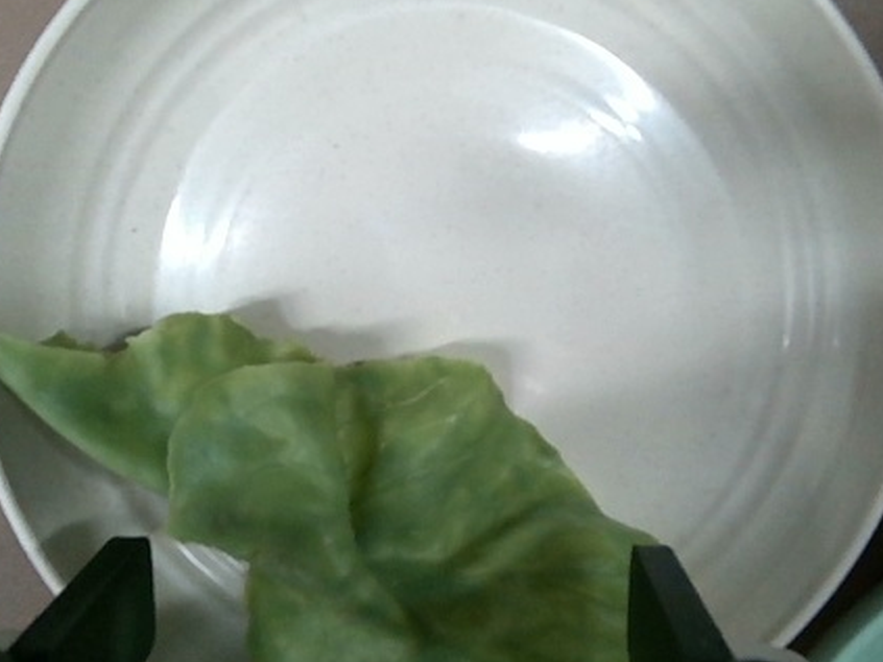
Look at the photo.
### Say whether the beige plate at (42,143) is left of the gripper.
yep

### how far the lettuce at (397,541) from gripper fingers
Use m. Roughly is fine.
0.01

